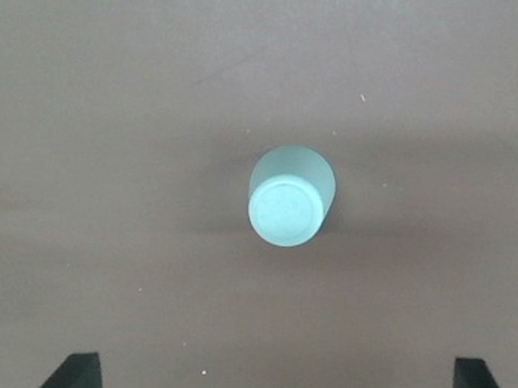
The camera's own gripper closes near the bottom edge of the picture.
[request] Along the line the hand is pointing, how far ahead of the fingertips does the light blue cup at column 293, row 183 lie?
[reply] 11.2 inches
